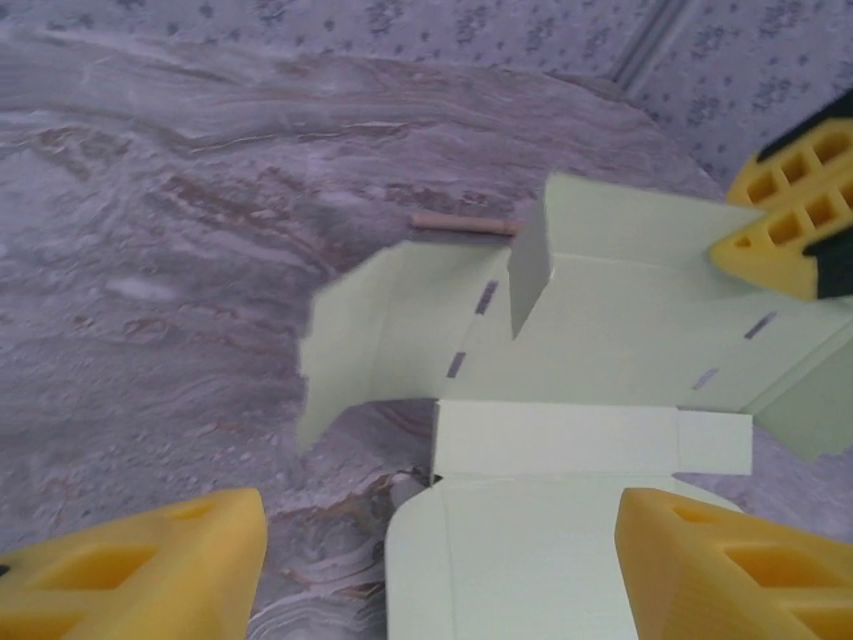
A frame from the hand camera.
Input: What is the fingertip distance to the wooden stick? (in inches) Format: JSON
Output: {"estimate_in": 12.8}
